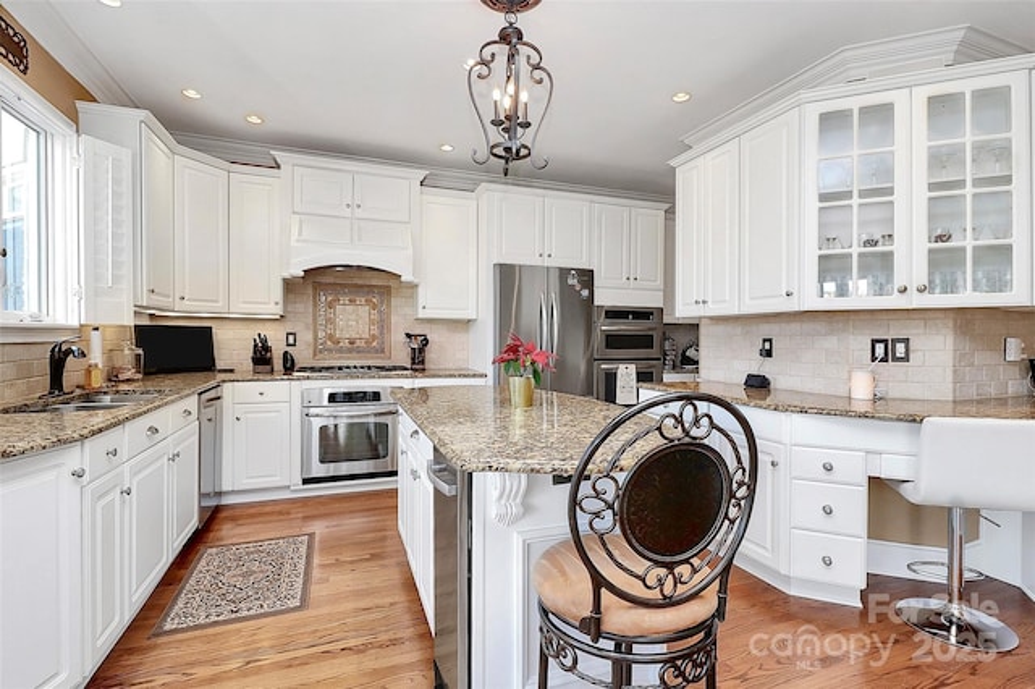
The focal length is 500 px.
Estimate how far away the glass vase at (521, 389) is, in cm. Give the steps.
Opposite edges: (522, 375), (522, 408)
True size ≈ 13.2 cm
Size in pixels = 408 - 375 = 33 px
Distance from the camera = focal length * true size / size in pixels = 500 * 13.2 / 33 = 200.0 cm
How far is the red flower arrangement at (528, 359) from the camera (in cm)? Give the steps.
Opposite edges: (506, 342), (552, 371)
True size ≈ 21.6 cm
Size in pixels = sqrt((552 - 506)^2 + (371 - 342)^2) = 54 px
Distance from the camera = focal length * true size / size in pixels = 500 * 21.6 / 54 = 200.0 cm
